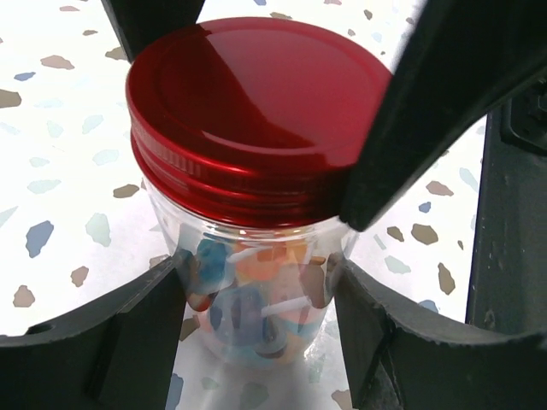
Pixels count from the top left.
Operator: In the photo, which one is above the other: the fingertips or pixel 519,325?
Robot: the fingertips
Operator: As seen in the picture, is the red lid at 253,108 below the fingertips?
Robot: no
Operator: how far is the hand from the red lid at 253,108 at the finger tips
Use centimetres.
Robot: about 9.1 centimetres
